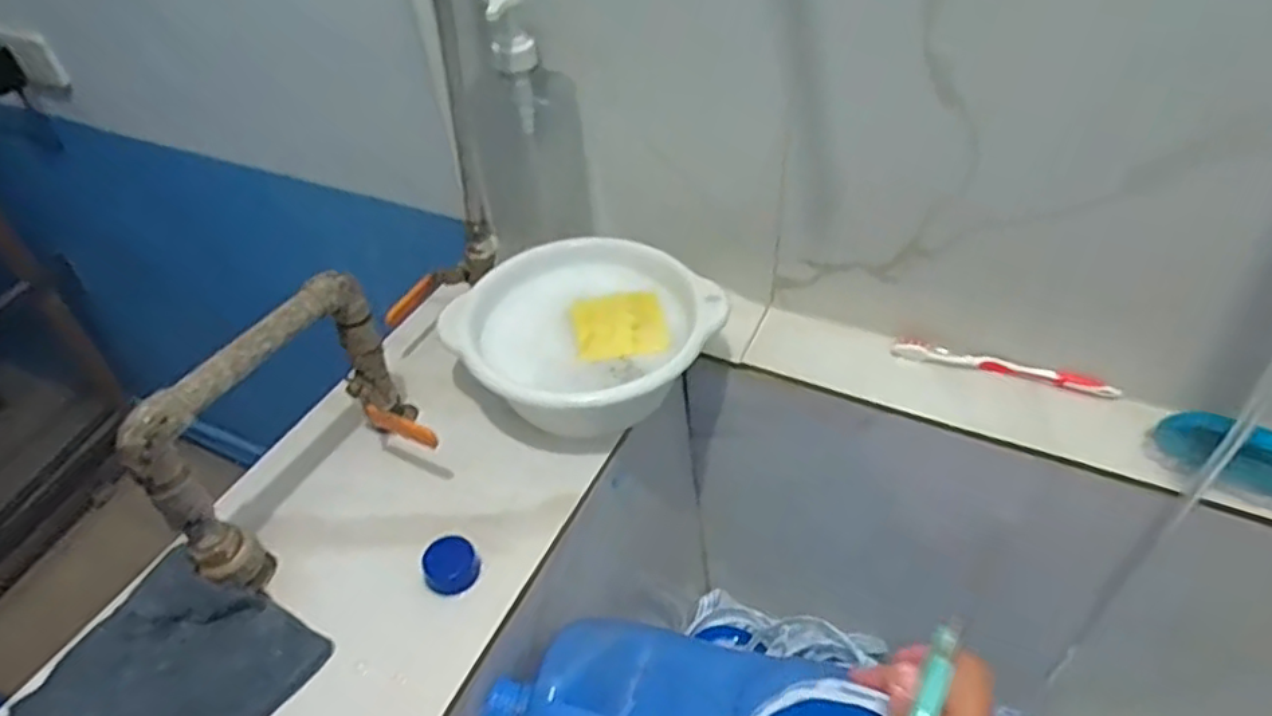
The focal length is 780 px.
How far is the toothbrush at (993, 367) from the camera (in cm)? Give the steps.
Edges: (890, 346), (1122, 392)
Physical span across the view ~ 20.1 cm
Span in pixels = sqrt((1122 - 890)**2 + (392 - 346)**2) = 237 px
Depth = focal length * physical span / span in pixels = 780 * 20.1 / 237 = 66.2 cm
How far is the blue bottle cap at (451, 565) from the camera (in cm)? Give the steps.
Edges: (450, 534), (450, 596)
Physical span across the view ~ 4.4 cm
Span in pixels = 596 - 534 = 62 px
Depth = focal length * physical span / span in pixels = 780 * 4.4 / 62 = 55.4 cm
